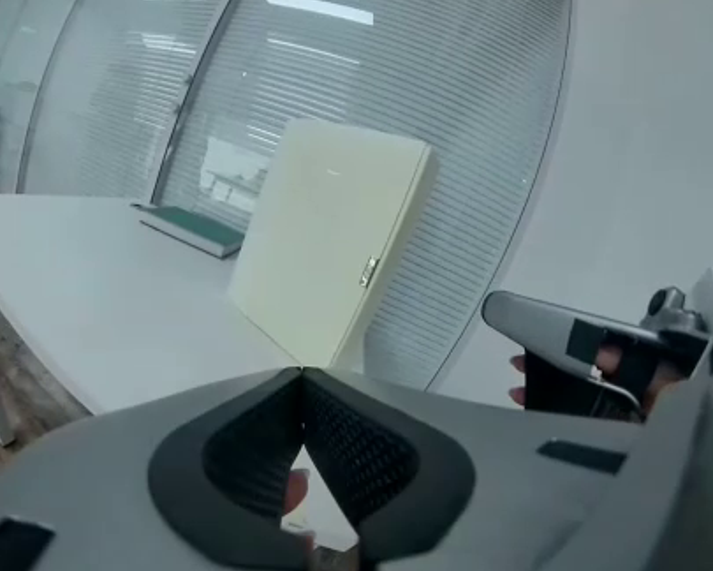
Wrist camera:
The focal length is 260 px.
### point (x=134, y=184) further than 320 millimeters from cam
yes

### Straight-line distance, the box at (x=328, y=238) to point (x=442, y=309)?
524 millimeters

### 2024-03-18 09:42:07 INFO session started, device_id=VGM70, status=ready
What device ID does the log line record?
The log line records the device ID VGM70.

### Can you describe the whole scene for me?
A gripper reaches toward a pale cream box-like case with a small metal clasp, which stands tilted on a white table. A book lies on the table nearby, and behind it are glass panels with horizontal blinds. Another grey and black gripper is visible on the right, with fingertips showing around it.

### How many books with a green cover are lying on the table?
Just one

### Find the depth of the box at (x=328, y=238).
323 millimeters

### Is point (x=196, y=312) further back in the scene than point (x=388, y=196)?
yes

